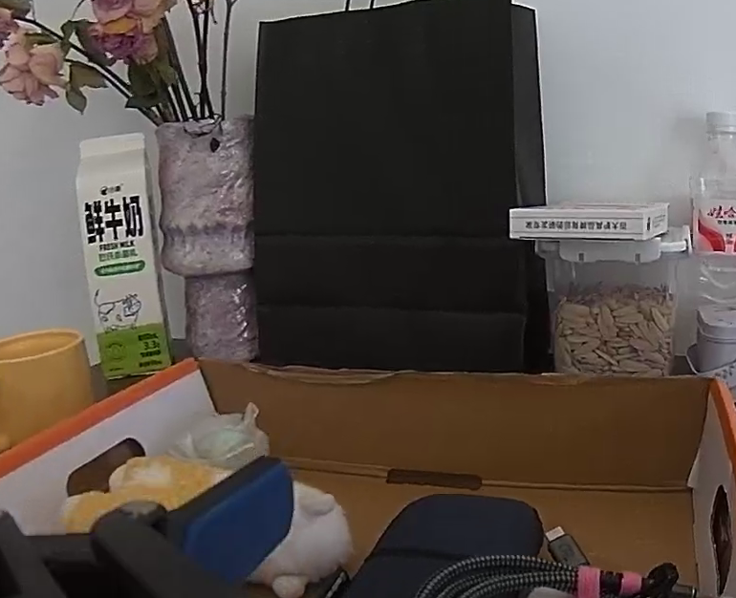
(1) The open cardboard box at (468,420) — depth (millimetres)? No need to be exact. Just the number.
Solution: 402
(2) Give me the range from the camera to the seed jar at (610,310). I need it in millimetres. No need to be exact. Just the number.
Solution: 530
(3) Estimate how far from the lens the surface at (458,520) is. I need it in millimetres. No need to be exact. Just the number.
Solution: 311
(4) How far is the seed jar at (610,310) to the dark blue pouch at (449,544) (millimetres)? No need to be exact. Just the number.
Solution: 302
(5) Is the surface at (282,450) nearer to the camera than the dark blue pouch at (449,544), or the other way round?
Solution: dark blue pouch at (449,544)
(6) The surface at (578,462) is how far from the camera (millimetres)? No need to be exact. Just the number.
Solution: 382
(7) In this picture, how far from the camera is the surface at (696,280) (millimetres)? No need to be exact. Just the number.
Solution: 555
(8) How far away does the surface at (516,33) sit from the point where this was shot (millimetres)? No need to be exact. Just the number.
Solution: 531
